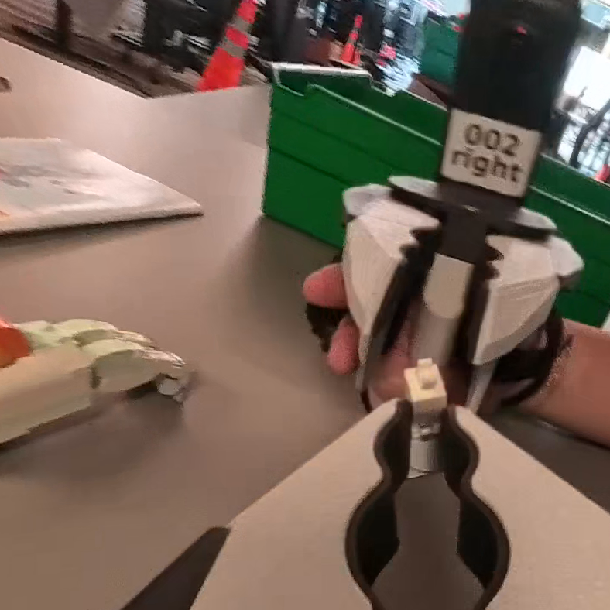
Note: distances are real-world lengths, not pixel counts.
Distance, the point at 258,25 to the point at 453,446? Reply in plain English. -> The segment joining the point at 258,25 and the point at 453,446 has a length of 197 inches.
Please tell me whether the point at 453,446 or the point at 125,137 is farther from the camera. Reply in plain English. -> Checking the point at 453,446 against the point at 125,137, the farther from the camera turns out to be the point at 125,137.
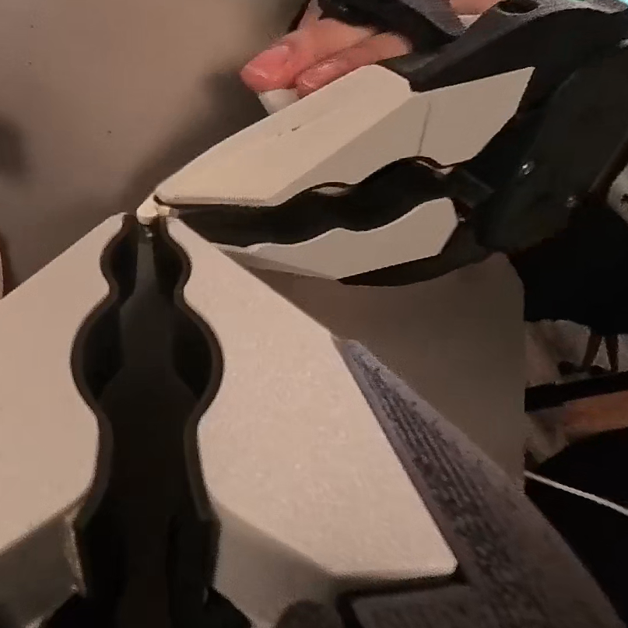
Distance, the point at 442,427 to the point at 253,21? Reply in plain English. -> The segment joining the point at 442,427 and the point at 253,21 has a length of 9 inches.
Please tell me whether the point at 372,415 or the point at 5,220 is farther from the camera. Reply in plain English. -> Checking the point at 372,415 against the point at 5,220, the farther from the camera turns out to be the point at 5,220.
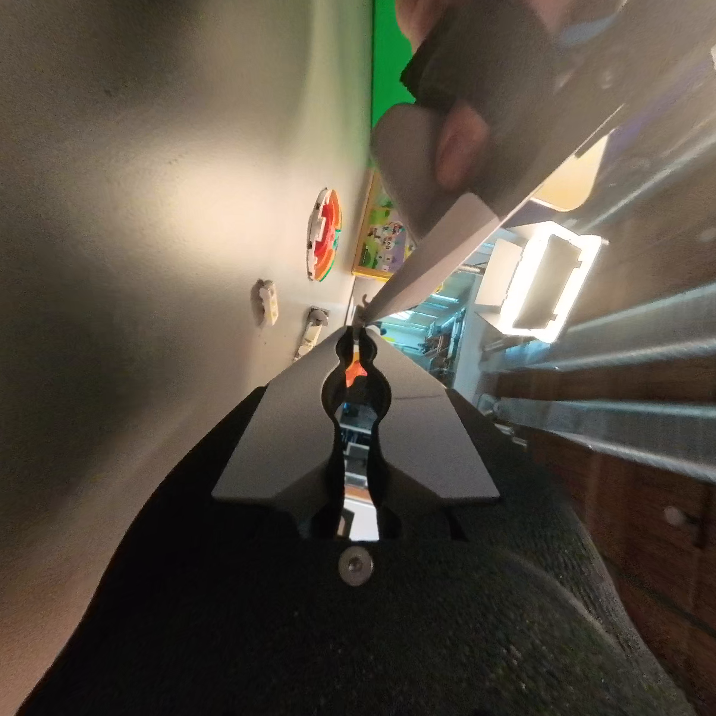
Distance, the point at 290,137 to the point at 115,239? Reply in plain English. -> The segment joining the point at 290,137 and the point at 115,239 has a length of 4 inches.
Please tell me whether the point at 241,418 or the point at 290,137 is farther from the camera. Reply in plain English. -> Checking the point at 241,418 against the point at 290,137, the farther from the camera turns out to be the point at 290,137.
